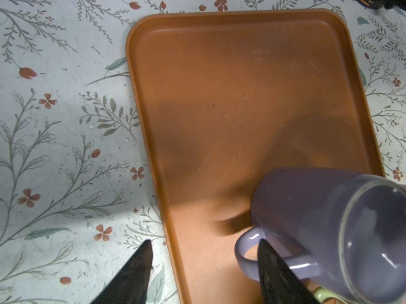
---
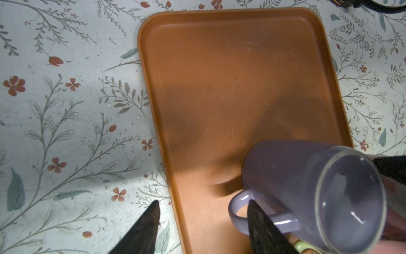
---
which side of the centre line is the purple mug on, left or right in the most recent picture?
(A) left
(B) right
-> B
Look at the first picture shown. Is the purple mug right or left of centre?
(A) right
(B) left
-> A
